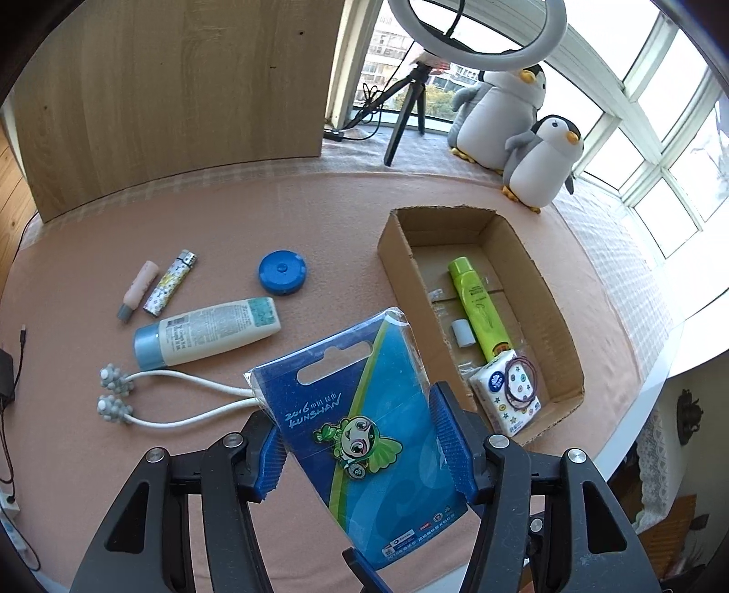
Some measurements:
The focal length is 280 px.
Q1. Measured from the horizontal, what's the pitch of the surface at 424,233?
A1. 80 degrees.

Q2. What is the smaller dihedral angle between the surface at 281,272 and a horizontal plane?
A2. 1 degree.

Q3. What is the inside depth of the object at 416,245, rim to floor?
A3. 6 cm.

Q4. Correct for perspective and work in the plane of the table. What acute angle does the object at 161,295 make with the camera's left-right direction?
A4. 72 degrees.

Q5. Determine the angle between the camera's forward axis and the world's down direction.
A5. 32 degrees.

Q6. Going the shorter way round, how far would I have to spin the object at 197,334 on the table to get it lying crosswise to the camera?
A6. 22 degrees.

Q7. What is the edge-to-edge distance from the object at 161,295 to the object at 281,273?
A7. 8 cm.

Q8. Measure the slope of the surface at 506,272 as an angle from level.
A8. 80 degrees.

